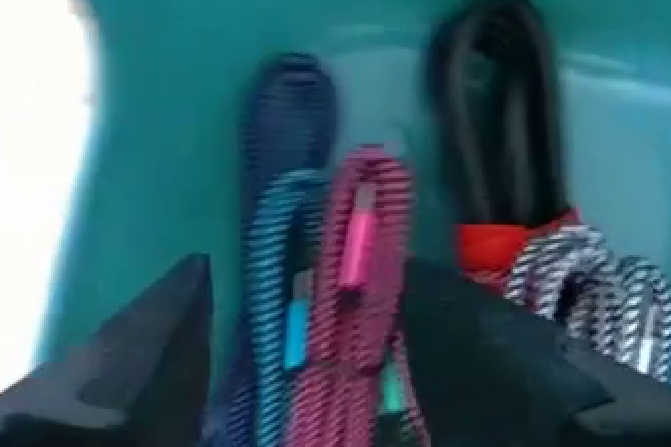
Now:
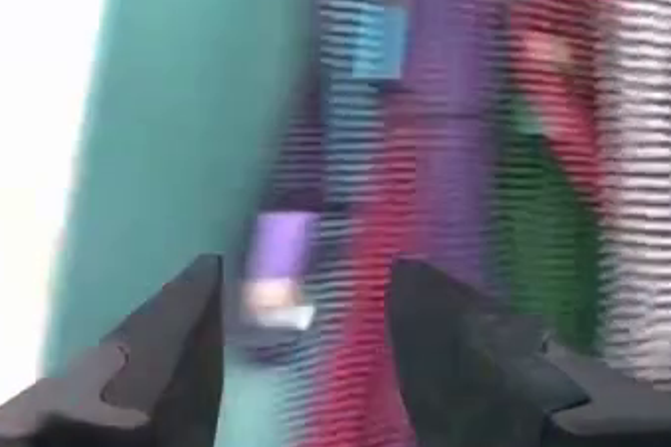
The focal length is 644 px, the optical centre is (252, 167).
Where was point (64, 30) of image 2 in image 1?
[12, 256]
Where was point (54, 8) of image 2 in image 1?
[2, 233]
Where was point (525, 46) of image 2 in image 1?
hidden
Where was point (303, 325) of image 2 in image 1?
out of view
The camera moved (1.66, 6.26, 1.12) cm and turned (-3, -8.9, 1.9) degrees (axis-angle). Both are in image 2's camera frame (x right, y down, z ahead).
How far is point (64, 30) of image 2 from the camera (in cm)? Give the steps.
Match in image 1: (12, 256)
Lens distortion: small
With the camera's turn undone = (12, 256) rotated by (3, 8.9, -1.9) degrees = (124, 225)
Shift in y = 225 - 30 = 195 px
Pixels from centre = 225 - 167 = 58 px
Depth = (focal length * move down - pixels from centre * move ahead) / shift = (644 * 6.26 - 58 * 1.12) / 195 = (4031.44 - 64.96) / 195 = 3966.48 / 195 = 20.3 cm
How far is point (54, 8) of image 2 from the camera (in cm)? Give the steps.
Match in image 1: (2, 233)
Lens distortion: small
With the camera's turn undone = (2, 233) rotated by (3, 8.9, -1.9) degrees = (114, 203)
Shift in y = 203 - 8 = 195 px
Pixels from centre = 203 - 167 = 36 px
Depth = (focal length * move down - pixels from centre * move ahead) / shift = (644 * 6.26 - 36 * 1.12) / 195 = (4031.44 - 40.32) / 195 = 3991.12 / 195 = 20.5 cm
